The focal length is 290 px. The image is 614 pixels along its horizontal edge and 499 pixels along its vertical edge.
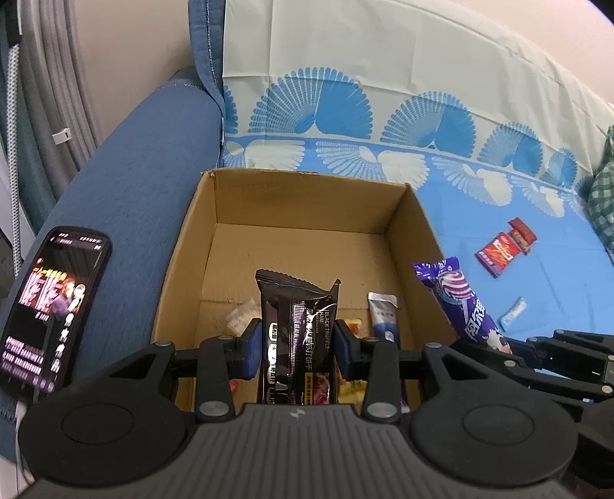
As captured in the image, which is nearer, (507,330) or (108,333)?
(108,333)

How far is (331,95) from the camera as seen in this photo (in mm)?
538

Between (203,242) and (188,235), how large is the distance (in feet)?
0.220

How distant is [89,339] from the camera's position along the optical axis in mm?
170

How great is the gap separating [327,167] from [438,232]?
10.63 inches

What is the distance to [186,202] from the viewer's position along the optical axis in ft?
1.069

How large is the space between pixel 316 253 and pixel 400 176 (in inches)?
12.88

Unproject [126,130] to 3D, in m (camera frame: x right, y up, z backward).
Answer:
(-0.271, 0.198, -0.354)

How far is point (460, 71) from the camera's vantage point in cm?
49.4

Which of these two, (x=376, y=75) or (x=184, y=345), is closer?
(x=184, y=345)

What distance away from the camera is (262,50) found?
1.511ft

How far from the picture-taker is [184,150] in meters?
0.370

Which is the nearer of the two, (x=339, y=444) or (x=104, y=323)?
(x=339, y=444)

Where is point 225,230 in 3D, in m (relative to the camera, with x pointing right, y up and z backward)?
(-0.111, 0.038, -0.413)

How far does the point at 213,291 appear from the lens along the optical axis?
35.1 centimetres

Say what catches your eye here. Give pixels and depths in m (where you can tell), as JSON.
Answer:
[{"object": "blue armrest", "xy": [127, 200], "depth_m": 0.266}, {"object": "green checked cloth", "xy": [603, 200]}, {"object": "black snack packet", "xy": [297, 322], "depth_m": 0.148}, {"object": "open cardboard box", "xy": [299, 203], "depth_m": 0.397}, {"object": "lit phone", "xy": [50, 307]}]

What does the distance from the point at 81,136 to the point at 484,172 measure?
1.178 metres

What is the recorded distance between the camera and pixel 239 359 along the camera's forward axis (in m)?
0.096
